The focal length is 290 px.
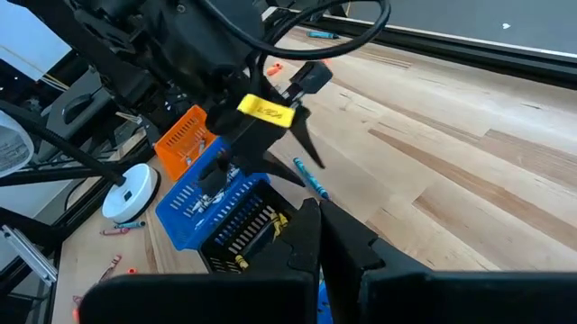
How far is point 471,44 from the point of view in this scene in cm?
35.7

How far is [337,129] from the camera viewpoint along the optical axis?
0.41 m

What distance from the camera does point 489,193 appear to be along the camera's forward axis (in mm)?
267

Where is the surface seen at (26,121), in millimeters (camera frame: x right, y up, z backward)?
(-428, 64, -462)

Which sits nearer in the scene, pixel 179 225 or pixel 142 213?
pixel 179 225

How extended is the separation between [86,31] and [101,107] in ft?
1.79

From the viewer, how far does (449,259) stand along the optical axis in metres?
0.25

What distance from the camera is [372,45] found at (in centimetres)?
48.2

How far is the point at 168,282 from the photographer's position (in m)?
0.03

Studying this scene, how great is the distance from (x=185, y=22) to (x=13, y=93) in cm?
345.1

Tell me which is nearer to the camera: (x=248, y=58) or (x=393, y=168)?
(x=248, y=58)

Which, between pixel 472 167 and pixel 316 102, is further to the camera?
pixel 316 102

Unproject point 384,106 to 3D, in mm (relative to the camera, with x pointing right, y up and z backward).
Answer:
(122, 74, -394)

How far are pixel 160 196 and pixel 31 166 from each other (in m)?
0.26

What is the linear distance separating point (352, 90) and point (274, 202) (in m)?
0.21

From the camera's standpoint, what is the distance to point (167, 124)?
650mm

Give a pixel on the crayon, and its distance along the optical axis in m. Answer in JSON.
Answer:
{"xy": [308, 178], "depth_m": 0.384}

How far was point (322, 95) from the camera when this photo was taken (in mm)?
474
